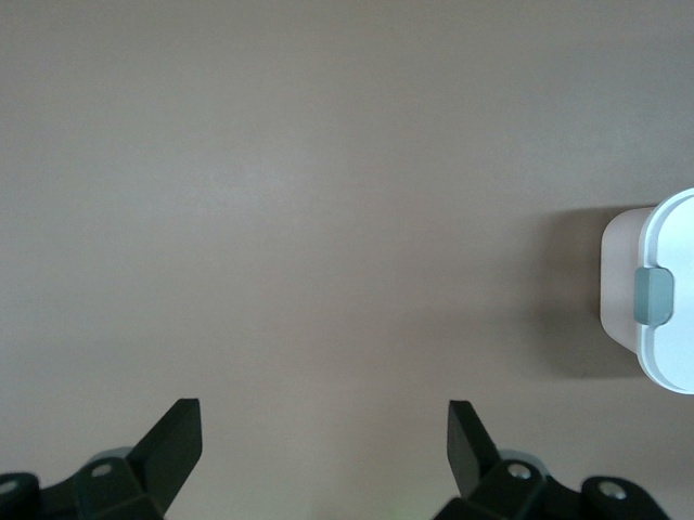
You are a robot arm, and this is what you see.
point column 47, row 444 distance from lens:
681 millimetres
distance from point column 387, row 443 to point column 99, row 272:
523 millimetres
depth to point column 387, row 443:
659 millimetres
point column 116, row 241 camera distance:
641 millimetres
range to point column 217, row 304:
645 millimetres
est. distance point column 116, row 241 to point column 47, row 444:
360 millimetres
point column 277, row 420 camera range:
662 millimetres
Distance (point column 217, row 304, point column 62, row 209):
279 millimetres
